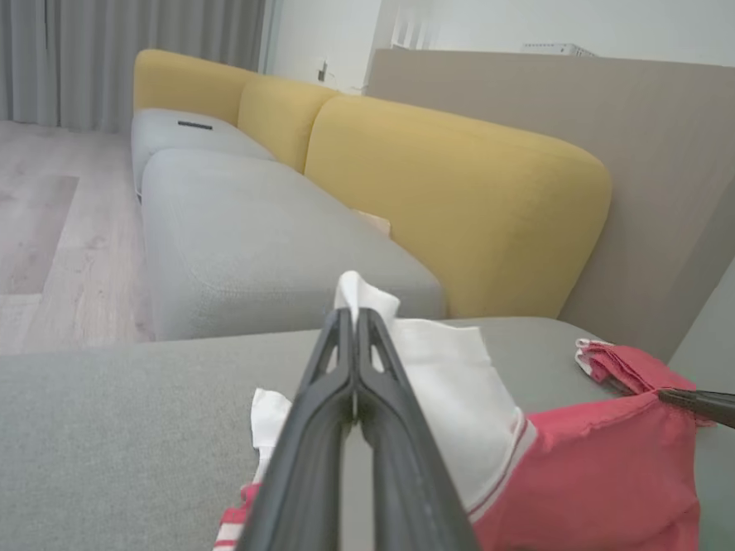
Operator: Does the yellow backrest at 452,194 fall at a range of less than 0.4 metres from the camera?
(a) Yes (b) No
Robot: b
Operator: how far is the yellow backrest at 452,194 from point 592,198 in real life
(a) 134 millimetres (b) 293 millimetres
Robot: b
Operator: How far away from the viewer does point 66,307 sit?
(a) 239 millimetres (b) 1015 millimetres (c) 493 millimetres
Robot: b
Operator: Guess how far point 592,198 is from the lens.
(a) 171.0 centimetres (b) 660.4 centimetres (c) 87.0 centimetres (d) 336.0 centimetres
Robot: c
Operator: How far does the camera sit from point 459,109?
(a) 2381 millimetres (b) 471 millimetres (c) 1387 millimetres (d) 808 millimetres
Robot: c
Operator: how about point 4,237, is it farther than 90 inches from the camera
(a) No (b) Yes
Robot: a
